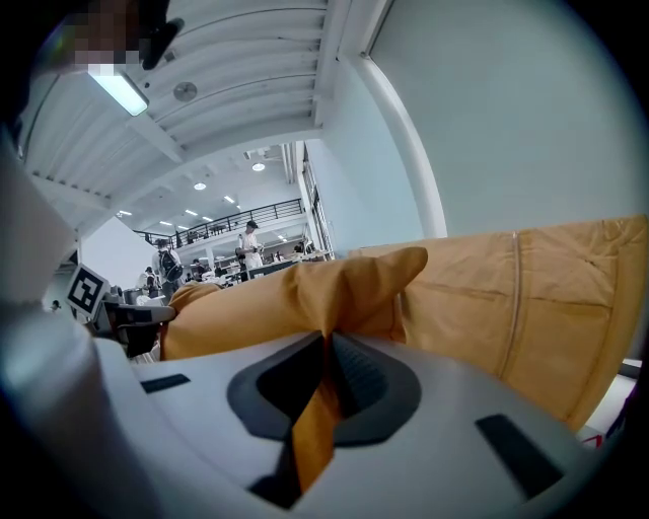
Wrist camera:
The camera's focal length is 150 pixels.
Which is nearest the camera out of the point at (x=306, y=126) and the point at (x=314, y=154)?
The point at (x=306, y=126).
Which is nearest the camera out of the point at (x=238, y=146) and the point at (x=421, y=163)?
The point at (x=421, y=163).
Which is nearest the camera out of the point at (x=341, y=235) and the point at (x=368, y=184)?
The point at (x=368, y=184).
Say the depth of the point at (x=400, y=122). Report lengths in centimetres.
70 centimetres.
